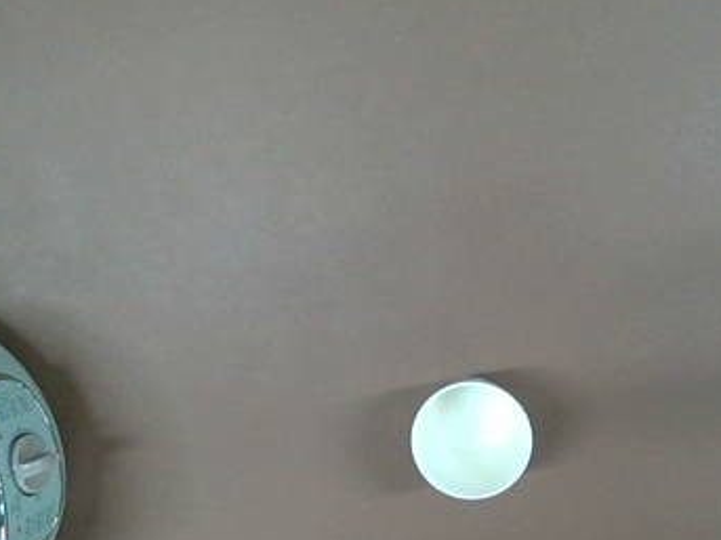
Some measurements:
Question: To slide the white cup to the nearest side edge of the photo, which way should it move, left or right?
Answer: right

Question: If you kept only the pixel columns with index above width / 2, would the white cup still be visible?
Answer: yes

